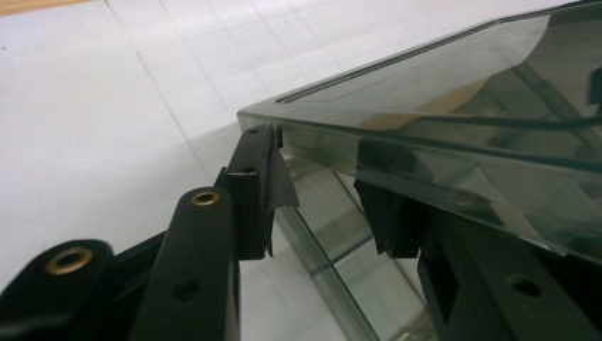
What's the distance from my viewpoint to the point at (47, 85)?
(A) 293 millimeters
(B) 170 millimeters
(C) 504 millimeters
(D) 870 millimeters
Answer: (B) 170 millimeters
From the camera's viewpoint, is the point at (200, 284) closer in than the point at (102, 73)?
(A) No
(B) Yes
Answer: (B) Yes
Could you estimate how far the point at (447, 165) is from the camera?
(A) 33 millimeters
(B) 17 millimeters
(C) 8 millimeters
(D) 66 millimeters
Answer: (D) 66 millimeters
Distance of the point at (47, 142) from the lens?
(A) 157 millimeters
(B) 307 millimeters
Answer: (A) 157 millimeters
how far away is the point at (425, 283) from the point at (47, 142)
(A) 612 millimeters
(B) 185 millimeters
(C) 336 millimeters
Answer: (B) 185 millimeters
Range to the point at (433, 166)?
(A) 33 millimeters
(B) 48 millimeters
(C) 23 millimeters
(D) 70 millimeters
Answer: (D) 70 millimeters
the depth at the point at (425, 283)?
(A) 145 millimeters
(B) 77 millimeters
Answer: (B) 77 millimeters
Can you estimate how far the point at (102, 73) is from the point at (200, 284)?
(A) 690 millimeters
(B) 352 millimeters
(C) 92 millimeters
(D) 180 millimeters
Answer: (D) 180 millimeters
